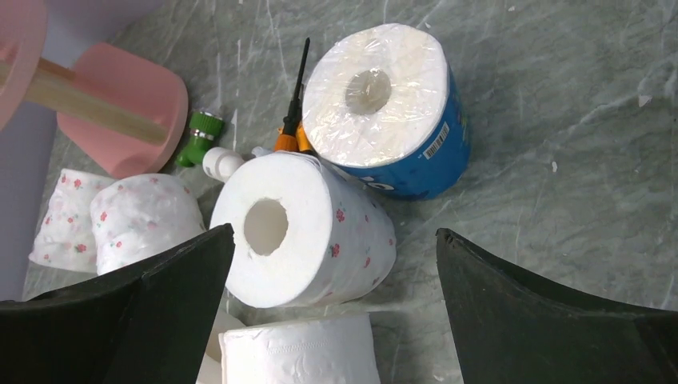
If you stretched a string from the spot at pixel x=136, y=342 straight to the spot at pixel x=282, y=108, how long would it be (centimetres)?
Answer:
Approximately 36.4 centimetres
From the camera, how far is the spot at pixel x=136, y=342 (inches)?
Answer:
Approximately 3.2 inches
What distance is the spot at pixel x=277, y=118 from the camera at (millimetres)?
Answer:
Approximately 420 millimetres
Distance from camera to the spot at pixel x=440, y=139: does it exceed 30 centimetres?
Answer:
No
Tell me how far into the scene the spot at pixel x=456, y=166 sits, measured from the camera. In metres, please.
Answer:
Approximately 0.278 metres
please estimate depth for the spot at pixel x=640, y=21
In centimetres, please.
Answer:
Approximately 26.3 centimetres
